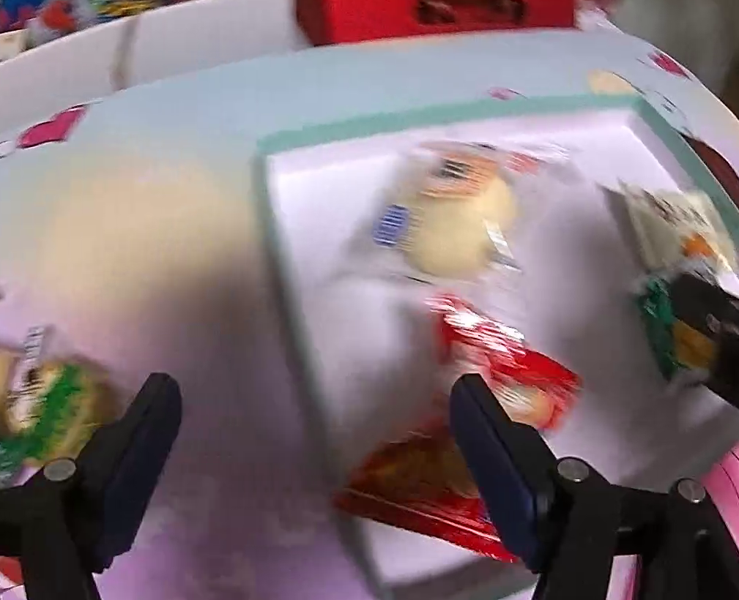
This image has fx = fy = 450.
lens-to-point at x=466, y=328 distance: 15.9 centimetres
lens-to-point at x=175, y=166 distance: 23.9 centimetres
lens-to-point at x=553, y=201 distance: 24.8 centimetres
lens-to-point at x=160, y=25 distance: 27.8 centimetres
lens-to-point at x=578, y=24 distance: 48.9 centimetres
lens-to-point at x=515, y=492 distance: 7.7 centimetres
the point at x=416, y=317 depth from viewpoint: 20.5 centimetres
